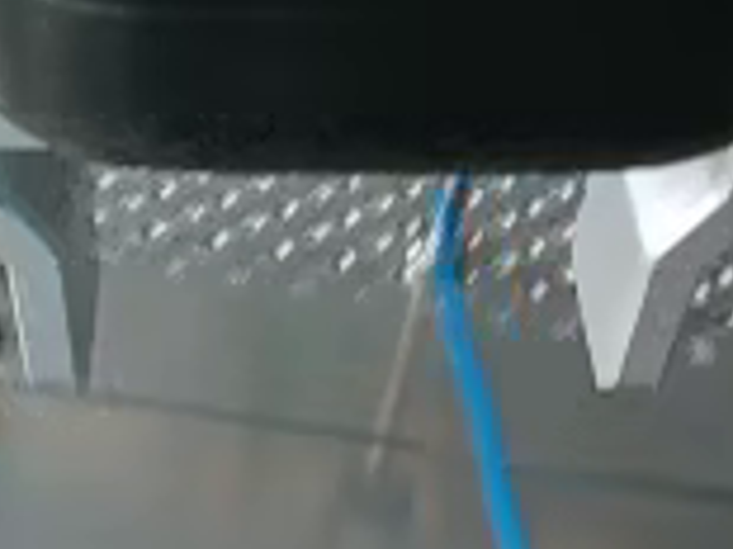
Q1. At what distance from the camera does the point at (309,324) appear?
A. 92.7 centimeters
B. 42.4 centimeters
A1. B

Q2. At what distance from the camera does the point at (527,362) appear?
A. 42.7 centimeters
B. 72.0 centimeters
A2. A

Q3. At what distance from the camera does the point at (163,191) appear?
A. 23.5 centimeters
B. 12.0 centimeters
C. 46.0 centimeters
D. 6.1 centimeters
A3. C

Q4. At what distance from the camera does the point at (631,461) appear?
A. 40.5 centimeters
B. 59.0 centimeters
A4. A

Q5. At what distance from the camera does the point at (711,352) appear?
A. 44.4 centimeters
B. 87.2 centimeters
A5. A

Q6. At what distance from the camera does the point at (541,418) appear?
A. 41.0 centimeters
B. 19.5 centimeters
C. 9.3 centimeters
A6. A

